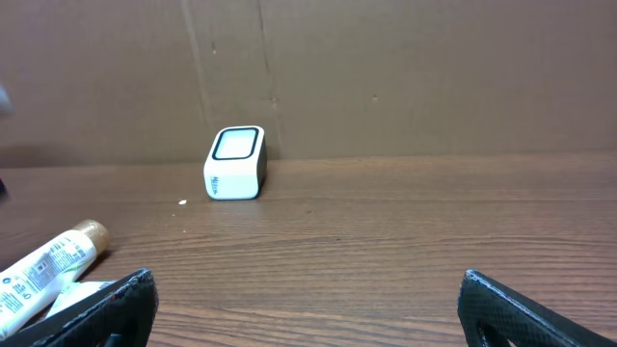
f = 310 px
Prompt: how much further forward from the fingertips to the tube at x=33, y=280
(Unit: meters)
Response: 0.176 m.

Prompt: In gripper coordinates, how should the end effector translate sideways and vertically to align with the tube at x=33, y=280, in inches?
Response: Left 11.4 in; down 6.7 in.

